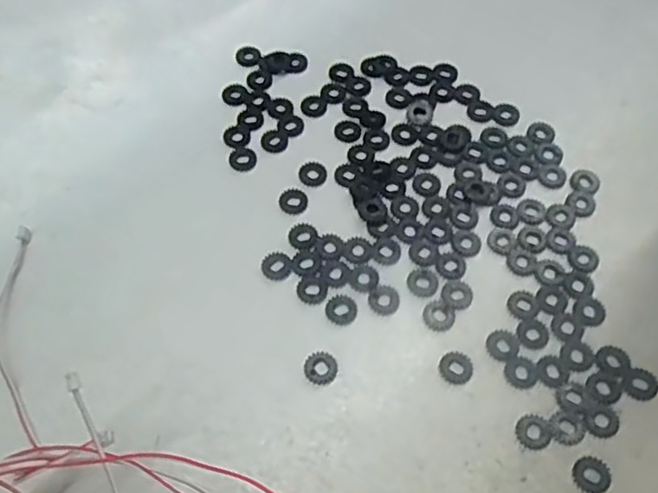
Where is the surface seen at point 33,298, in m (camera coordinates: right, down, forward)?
(-0.102, 0.018, 0.227)

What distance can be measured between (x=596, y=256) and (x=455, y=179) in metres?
0.06

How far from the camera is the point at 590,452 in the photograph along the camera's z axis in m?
0.20

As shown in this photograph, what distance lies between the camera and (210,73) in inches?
10.98

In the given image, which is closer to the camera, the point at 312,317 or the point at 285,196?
the point at 312,317

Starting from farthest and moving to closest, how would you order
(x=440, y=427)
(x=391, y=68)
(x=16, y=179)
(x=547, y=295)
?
1. (x=391, y=68)
2. (x=16, y=179)
3. (x=547, y=295)
4. (x=440, y=427)

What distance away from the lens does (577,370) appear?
0.699 ft

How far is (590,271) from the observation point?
0.760 ft

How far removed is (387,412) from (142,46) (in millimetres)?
190

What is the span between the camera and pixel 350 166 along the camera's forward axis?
253 mm

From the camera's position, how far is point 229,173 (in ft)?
0.83

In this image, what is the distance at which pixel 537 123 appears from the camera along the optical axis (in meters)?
0.26

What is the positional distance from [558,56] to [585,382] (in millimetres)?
148

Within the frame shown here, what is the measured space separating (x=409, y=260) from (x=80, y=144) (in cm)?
13.8

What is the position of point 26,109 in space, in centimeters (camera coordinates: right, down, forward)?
(-12.4, -5.6, 26.9)

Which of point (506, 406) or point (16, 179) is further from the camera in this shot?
point (16, 179)

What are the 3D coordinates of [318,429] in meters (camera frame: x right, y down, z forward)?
(-0.003, 0.057, 0.205)

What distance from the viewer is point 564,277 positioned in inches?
9.07

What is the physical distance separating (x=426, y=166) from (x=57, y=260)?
0.462 ft

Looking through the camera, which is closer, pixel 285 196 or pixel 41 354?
pixel 41 354

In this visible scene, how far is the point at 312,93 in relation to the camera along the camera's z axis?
27.2cm

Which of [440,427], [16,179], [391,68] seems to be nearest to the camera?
[440,427]

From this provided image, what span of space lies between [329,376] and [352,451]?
0.03 metres
